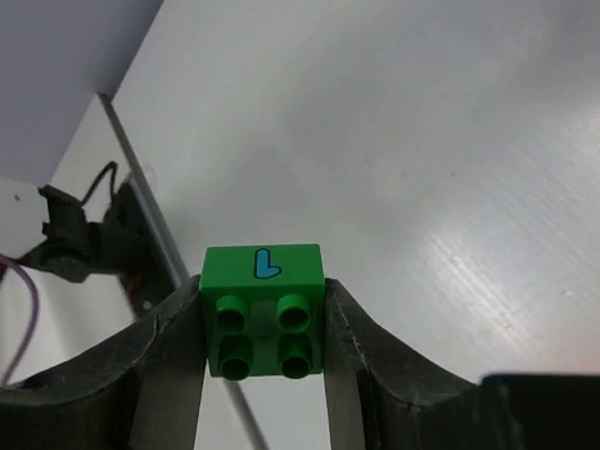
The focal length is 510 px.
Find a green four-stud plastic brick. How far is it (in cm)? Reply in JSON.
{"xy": [262, 331], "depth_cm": 13.2}
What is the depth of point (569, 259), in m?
0.30
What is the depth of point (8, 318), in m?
0.94
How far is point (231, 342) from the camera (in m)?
0.13
